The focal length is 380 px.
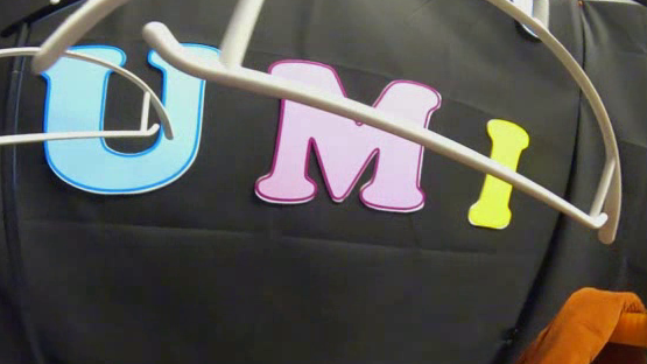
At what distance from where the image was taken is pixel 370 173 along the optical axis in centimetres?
75.0

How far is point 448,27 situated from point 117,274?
93.6 centimetres

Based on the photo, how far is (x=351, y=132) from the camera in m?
0.727

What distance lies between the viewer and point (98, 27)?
1.799 ft

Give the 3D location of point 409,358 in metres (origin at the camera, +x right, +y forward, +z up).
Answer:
(0.242, 0.853, -0.505)

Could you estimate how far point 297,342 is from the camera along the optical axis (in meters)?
0.738

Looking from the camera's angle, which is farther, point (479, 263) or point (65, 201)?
point (479, 263)

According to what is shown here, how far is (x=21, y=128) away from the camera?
0.505 metres

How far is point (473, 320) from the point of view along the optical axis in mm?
906

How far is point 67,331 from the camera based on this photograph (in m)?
0.564

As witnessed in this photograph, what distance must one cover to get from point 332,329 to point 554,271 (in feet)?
2.409

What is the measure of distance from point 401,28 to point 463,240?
1.861 ft

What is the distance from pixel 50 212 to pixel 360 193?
59.6cm

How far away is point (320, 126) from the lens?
0.705m

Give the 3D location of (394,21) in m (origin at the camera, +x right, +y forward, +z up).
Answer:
(0.163, 0.741, 0.405)

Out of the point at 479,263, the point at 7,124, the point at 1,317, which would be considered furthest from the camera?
the point at 479,263

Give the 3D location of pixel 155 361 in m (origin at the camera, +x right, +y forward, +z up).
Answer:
(-0.352, 0.638, -0.416)

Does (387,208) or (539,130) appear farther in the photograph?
(539,130)

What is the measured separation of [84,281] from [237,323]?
32.5 cm

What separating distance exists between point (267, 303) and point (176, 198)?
0.986 ft

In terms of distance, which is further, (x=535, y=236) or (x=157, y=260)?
(x=535, y=236)

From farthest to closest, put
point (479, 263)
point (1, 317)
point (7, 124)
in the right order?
1. point (479, 263)
2. point (1, 317)
3. point (7, 124)

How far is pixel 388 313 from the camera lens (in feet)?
2.638
